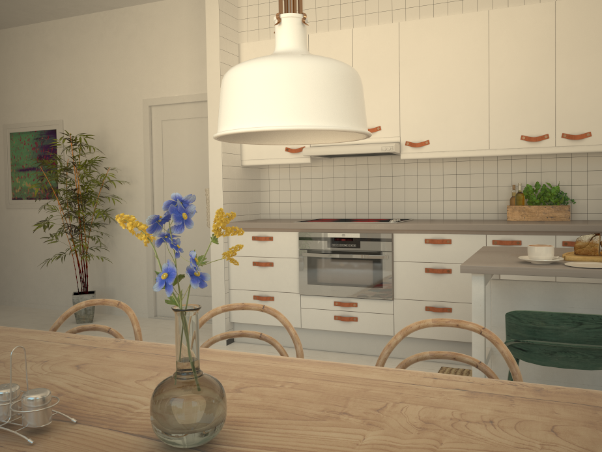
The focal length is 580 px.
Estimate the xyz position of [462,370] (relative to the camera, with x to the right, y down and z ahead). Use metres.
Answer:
(1.02, 0.91, 3.66)

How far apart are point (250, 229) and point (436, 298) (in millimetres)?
1447

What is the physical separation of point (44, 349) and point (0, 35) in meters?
5.66

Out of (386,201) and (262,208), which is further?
(262,208)

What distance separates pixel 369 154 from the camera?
4223 mm

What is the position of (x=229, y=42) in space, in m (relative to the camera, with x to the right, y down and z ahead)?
(-0.55, -1.41, 4.40)

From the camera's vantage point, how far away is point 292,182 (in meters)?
4.77

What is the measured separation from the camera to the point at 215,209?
4.37 meters

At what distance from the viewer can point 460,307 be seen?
373 cm

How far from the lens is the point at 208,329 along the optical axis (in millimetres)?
4948

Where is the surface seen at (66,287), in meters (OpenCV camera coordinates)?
(-2.36, 0.62, 5.83)

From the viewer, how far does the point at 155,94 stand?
526cm

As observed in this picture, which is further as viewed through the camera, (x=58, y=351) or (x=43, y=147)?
(x=43, y=147)

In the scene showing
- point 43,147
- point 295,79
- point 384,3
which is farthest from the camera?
point 43,147

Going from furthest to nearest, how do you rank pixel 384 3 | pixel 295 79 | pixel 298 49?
pixel 384 3, pixel 298 49, pixel 295 79

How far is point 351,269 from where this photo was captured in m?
4.00

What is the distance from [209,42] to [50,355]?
335 cm

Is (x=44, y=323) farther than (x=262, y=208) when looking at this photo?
Yes

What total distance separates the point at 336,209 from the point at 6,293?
3853mm

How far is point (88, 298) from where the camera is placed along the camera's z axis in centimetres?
522

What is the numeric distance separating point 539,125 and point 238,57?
90.2 inches

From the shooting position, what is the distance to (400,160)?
4.39m

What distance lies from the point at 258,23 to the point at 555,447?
4.12m
